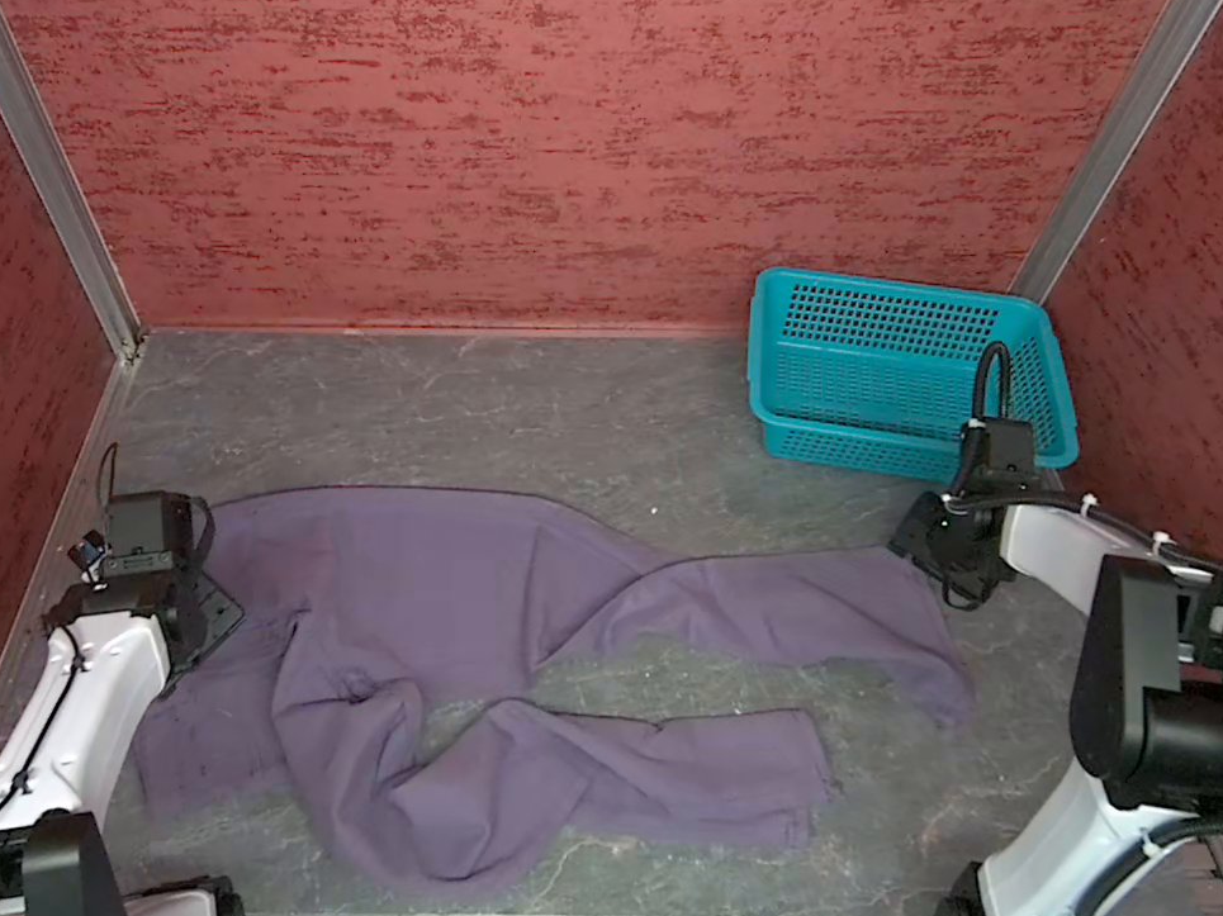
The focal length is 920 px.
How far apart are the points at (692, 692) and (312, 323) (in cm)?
70.3
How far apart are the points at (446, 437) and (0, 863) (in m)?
0.74
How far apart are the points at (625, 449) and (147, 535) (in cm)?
59.9
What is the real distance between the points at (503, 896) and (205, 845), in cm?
27.3
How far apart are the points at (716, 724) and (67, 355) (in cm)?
87.6
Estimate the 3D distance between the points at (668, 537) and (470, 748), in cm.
32.9
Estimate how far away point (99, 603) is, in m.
0.61
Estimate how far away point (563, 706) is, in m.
0.91
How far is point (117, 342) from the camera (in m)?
1.25
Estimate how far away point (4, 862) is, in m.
0.44
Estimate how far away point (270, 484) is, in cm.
107.5
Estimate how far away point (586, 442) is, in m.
1.14
